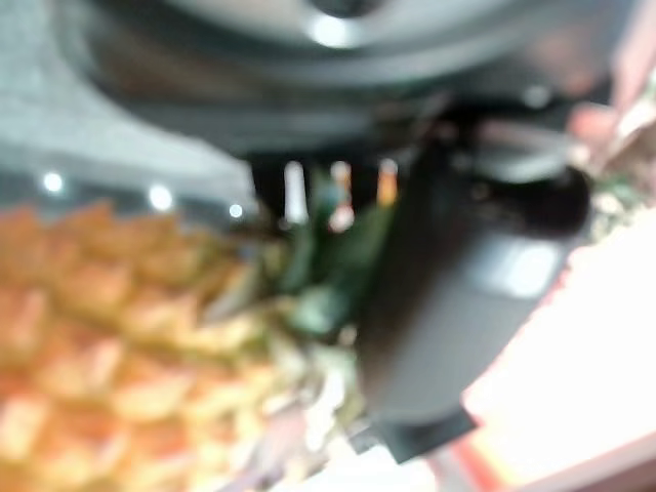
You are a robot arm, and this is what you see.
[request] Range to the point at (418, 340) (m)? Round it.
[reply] 0.07m.
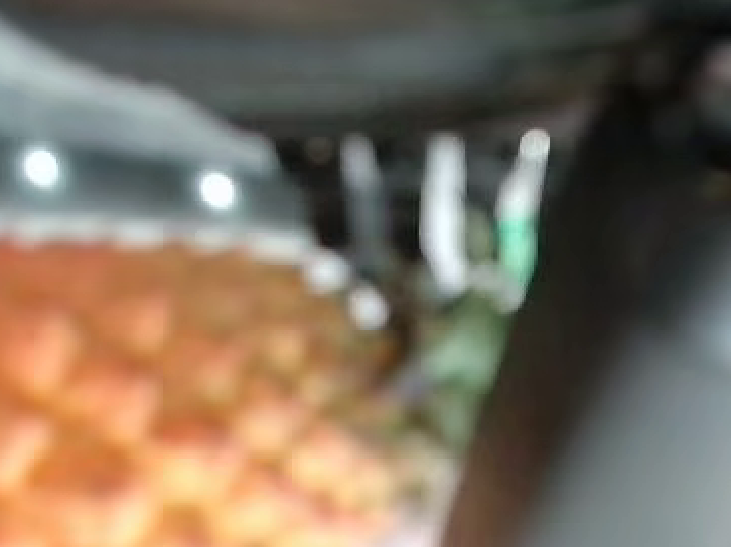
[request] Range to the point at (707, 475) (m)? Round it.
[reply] 0.06m.
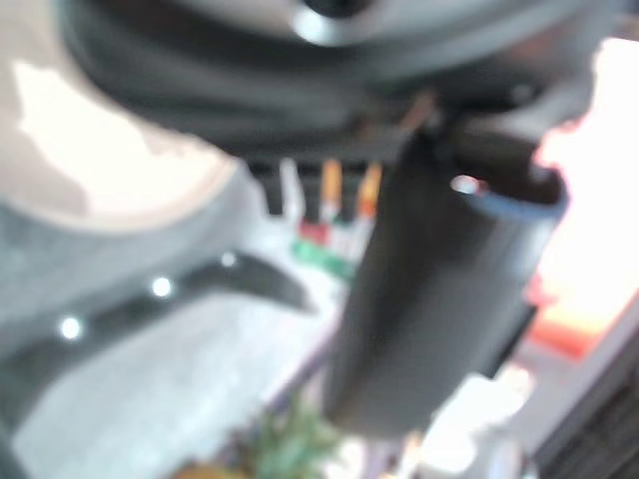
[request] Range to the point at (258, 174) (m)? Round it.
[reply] 0.12m.
